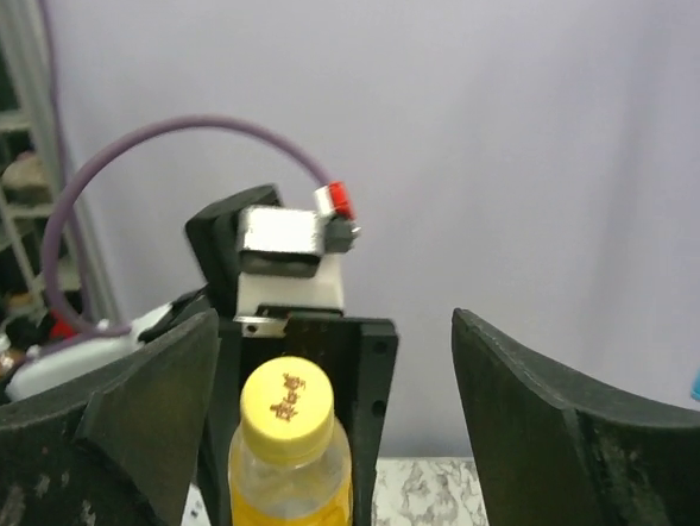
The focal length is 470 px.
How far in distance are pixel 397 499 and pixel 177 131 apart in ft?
2.056

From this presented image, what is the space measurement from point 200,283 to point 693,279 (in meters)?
0.717

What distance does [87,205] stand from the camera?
64.6cm

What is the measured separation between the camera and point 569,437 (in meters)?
0.067

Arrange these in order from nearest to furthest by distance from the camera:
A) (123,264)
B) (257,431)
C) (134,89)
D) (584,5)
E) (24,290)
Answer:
(257,431) < (584,5) < (134,89) < (123,264) < (24,290)

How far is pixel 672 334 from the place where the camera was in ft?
2.286

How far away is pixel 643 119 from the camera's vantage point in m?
0.568

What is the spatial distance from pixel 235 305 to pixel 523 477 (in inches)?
10.82

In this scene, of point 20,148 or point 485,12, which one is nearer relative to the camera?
point 485,12

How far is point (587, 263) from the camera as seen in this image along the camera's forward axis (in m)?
0.653

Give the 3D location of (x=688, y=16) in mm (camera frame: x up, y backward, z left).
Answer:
(280, -519, -384)

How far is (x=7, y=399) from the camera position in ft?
1.375

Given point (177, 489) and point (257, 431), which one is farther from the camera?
point (257, 431)

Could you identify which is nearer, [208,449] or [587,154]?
[208,449]

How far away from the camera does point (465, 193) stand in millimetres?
619

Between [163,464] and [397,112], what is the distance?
0.539 meters

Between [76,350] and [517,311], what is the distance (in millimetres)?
566

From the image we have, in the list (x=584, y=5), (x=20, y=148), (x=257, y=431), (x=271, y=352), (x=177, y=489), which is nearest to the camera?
(x=177, y=489)

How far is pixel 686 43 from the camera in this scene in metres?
0.530

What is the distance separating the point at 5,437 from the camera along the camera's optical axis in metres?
0.061

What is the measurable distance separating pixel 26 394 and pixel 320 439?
1.305 feet

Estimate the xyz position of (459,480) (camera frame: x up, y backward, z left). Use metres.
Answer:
(-0.349, -0.746, -0.176)

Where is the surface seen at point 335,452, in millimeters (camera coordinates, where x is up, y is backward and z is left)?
(-67, -165, 5)
